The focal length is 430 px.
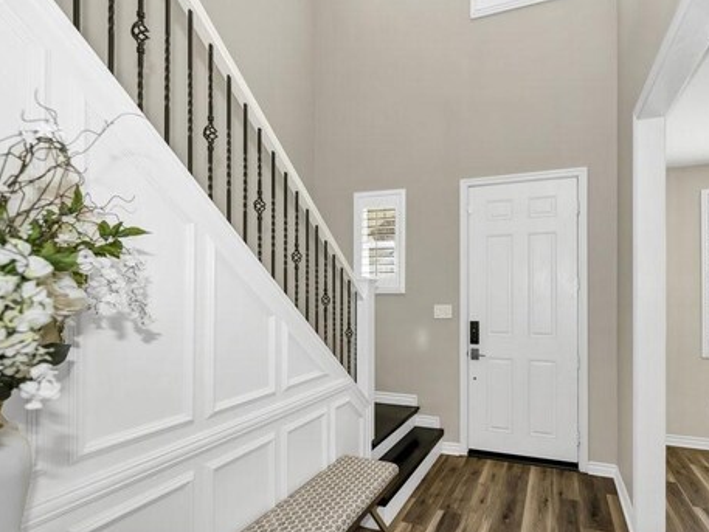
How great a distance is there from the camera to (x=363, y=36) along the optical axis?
4.09m

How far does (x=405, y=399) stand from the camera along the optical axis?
3.67 meters

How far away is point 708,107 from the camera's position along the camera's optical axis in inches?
108

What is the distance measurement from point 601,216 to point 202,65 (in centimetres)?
300

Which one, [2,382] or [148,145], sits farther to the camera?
[148,145]

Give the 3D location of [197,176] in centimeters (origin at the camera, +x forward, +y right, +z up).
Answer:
(314, -107, 62)

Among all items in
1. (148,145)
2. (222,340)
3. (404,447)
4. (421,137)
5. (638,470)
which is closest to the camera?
(148,145)

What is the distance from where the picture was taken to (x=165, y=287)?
4.96 feet

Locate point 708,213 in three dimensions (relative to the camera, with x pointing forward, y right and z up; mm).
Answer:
(3640, 3197, 475)

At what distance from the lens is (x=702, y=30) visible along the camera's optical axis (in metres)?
1.53

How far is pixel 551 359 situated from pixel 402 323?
1246 millimetres

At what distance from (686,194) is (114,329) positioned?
455 centimetres

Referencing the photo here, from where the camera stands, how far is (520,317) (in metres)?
3.32

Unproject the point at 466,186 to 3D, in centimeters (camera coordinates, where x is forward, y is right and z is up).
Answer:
(355, 94, 65)

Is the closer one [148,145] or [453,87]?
[148,145]

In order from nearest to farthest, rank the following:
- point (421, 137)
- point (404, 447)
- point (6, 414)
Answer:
1. point (6, 414)
2. point (404, 447)
3. point (421, 137)

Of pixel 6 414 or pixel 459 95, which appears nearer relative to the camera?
pixel 6 414

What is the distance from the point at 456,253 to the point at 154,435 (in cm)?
267

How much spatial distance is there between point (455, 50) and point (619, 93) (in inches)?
54.3

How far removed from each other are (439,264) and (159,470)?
104 inches

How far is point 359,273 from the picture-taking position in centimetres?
398

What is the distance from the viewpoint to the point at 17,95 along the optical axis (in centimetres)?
116

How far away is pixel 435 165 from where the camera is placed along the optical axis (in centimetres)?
368
